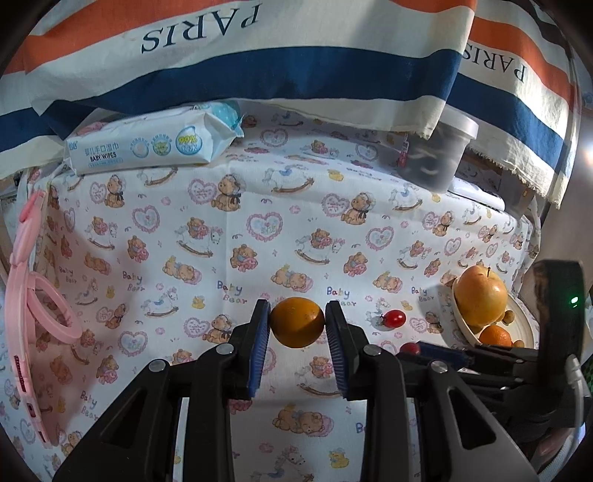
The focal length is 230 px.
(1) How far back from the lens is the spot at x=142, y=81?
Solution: 147 millimeters
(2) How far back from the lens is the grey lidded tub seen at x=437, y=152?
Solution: 213 millimeters
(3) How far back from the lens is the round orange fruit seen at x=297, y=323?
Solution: 107 millimeters
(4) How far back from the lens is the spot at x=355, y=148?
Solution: 293 millimeters
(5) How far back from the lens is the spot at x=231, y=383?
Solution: 65 millimeters
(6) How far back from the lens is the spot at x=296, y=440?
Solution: 131 millimeters
